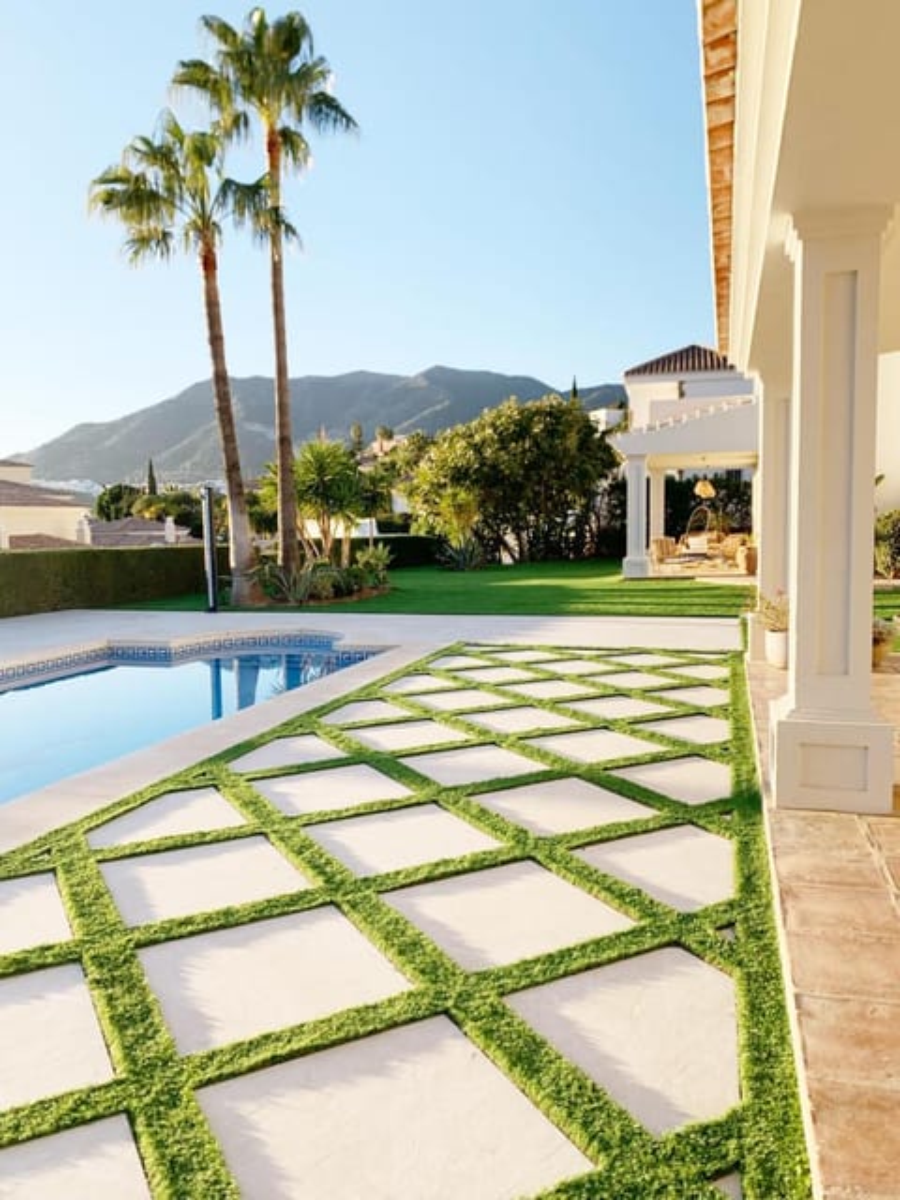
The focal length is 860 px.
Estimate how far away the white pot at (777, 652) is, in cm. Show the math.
Opposite edges: (776, 630), (776, 668)
True size ≈ 32.2 cm
Size in the image = 668 - 630 = 38 px
Depth = focal length × true size / size in the image = 860 × 32.2 / 38 = 728.7 cm
